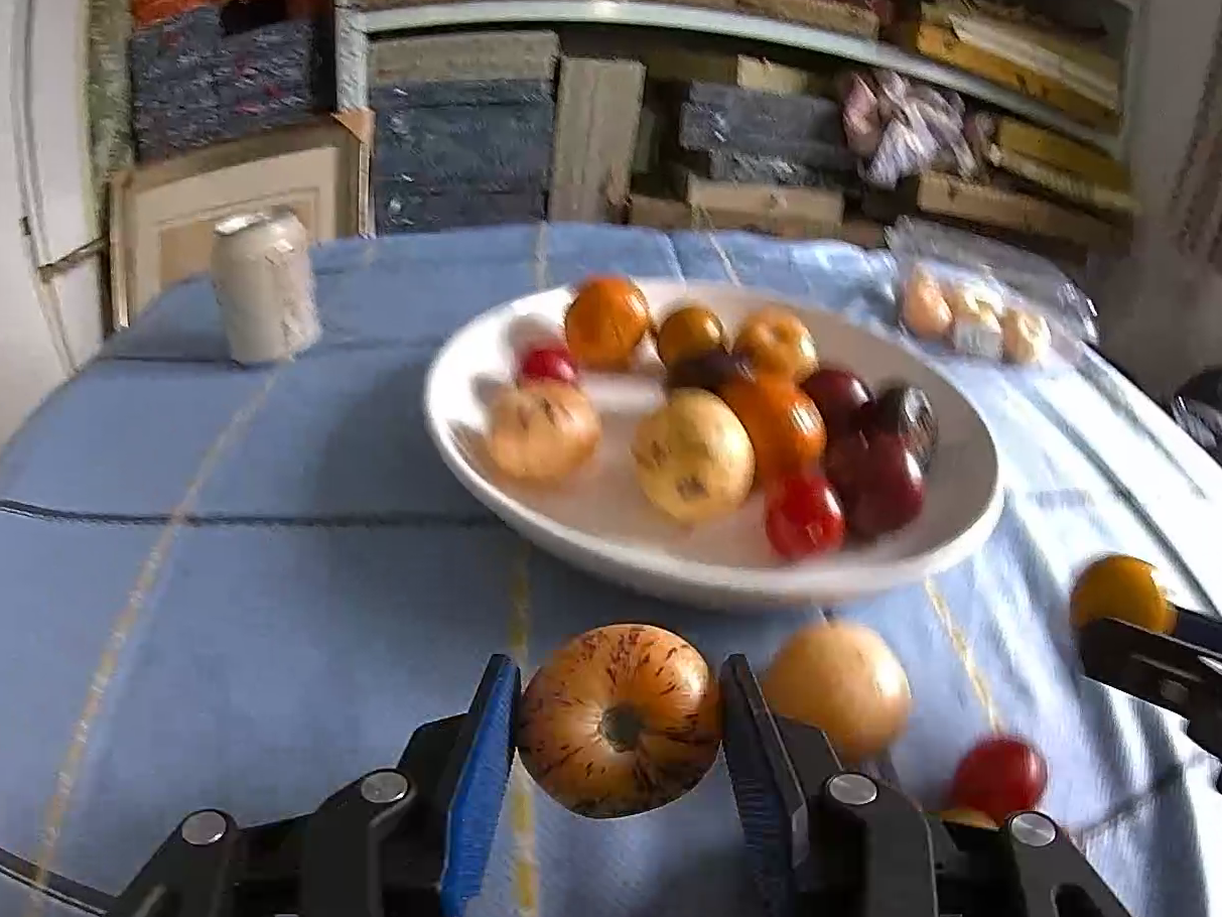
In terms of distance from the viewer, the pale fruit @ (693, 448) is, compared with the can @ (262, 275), closer.
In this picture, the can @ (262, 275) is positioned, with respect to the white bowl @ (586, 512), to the left.
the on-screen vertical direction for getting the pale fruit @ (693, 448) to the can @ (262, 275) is up
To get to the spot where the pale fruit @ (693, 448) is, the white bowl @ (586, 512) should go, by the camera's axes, 37 millimetres right, 21 millimetres up and 28 millimetres back.
